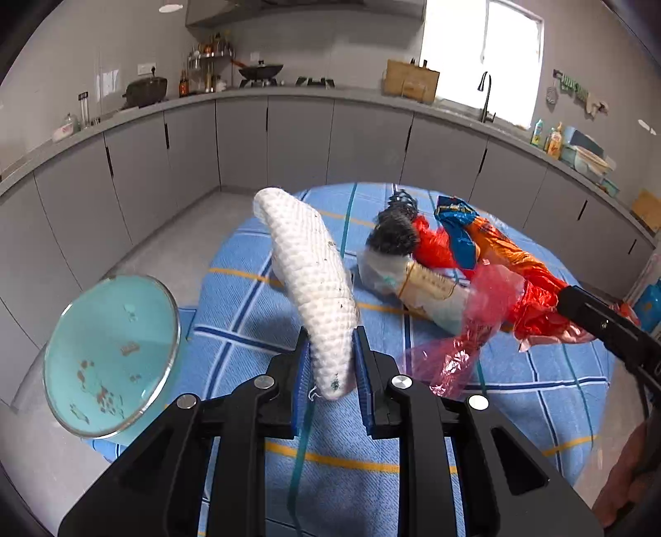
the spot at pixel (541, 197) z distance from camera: 108.6 cm
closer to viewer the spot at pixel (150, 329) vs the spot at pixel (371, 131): the spot at pixel (150, 329)
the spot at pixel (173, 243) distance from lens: 125.8 cm
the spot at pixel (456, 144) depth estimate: 111.0 cm
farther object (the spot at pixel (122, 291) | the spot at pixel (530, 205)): the spot at pixel (530, 205)
